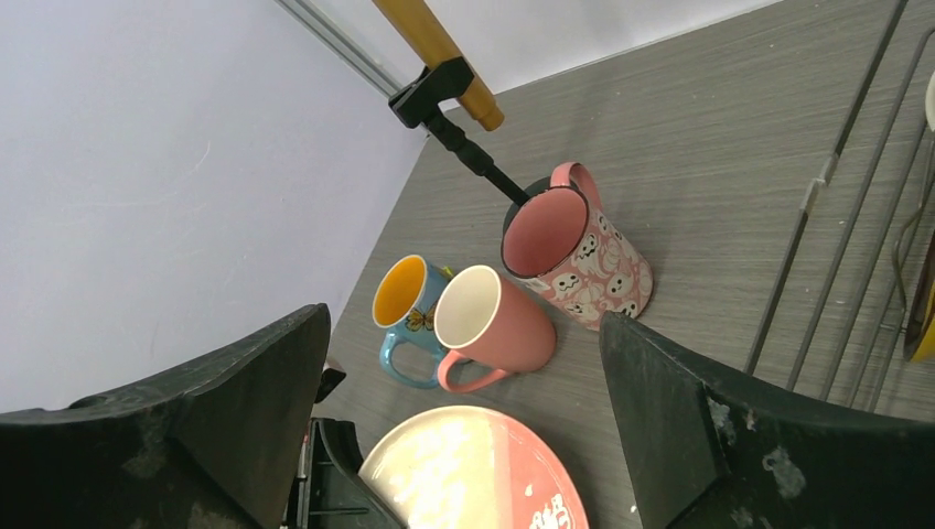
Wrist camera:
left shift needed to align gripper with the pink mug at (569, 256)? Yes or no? no
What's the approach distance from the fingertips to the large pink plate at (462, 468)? About 4.2 centimeters, forward only.
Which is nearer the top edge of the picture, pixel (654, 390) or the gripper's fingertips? The gripper's fingertips are closer to the top edge than pixel (654, 390).
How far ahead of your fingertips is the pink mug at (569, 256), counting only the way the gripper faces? The pink mug at (569, 256) is 14.8 centimeters ahead.
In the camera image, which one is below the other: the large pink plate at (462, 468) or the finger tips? The large pink plate at (462, 468) appears below the finger tips in the camera image.
